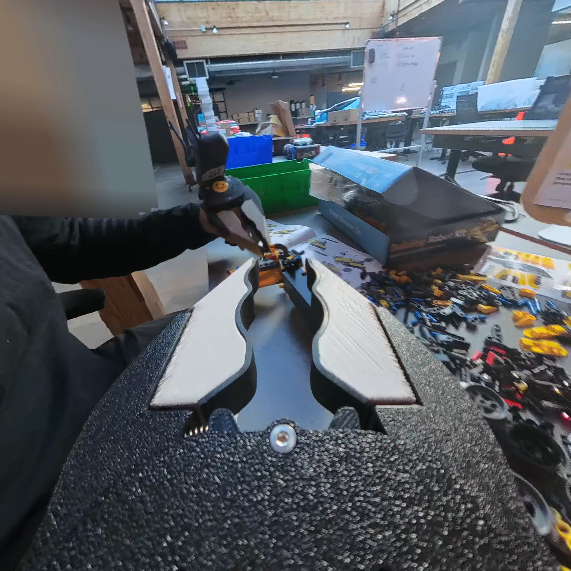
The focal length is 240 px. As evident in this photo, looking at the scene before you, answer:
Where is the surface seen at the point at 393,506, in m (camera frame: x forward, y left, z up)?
(0.042, -0.019, -0.039)

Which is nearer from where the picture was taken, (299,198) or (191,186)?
(299,198)

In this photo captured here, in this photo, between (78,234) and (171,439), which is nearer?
(171,439)

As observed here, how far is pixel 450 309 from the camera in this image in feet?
0.964

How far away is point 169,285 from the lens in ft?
5.531

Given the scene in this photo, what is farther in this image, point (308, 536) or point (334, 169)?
point (334, 169)

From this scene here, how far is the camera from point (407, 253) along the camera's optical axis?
40.1 centimetres

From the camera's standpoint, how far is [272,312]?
0.337 metres

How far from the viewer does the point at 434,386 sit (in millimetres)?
67

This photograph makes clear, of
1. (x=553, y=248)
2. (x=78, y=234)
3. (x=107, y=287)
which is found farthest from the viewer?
(x=107, y=287)

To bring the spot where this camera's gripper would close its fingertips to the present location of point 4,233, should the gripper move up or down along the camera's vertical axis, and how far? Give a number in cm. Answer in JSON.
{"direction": "up", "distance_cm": 4.1}

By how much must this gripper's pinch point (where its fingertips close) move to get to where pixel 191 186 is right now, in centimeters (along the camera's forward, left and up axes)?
(423.8, 172.5, 180.9)

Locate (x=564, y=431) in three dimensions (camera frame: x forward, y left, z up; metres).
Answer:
(0.189, -0.220, -0.115)

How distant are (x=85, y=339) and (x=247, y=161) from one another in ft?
4.206

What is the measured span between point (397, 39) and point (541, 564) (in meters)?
3.685

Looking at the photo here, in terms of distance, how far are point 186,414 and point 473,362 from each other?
0.283m

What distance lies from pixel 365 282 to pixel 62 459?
15.70 inches

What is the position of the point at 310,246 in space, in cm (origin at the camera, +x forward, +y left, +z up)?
(46.4, -4.9, 7.5)

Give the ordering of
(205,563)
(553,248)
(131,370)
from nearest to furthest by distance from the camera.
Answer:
(205,563)
(131,370)
(553,248)

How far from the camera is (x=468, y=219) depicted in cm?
39.4

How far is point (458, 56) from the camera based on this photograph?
4.996 metres

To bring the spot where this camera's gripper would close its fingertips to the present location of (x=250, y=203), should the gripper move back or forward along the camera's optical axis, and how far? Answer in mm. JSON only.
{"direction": "forward", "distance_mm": 246}

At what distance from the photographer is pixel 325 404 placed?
0.076 meters

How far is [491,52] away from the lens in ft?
15.466

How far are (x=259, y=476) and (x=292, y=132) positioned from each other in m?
1.858

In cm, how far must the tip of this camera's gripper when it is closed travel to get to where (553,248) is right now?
53.4

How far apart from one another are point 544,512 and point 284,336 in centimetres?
23.2
